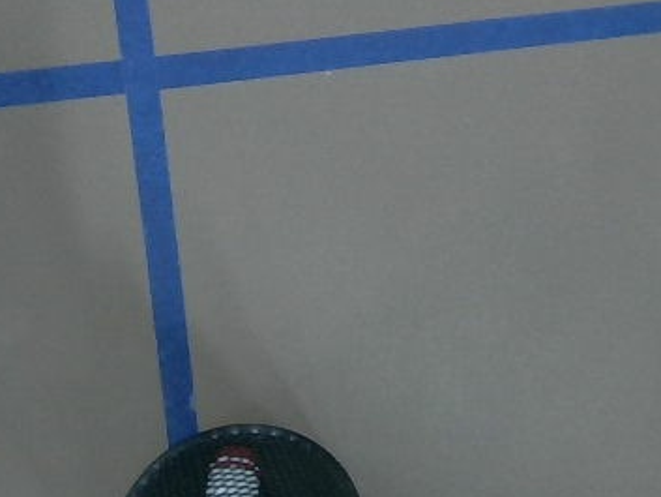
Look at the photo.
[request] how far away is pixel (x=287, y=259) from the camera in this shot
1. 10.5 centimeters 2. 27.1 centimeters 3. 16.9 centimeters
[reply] 2
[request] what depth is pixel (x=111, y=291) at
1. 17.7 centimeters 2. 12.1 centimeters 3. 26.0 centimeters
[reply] 3
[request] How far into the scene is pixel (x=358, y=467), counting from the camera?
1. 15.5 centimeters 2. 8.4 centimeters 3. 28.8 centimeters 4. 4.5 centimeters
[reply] 3
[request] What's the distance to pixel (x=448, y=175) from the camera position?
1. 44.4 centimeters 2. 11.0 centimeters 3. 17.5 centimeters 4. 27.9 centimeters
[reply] 4
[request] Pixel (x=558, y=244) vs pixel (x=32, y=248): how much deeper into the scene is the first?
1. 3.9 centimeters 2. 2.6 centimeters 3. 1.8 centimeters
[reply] 1
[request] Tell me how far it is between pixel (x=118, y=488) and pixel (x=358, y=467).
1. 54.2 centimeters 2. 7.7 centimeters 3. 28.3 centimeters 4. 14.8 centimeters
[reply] 2
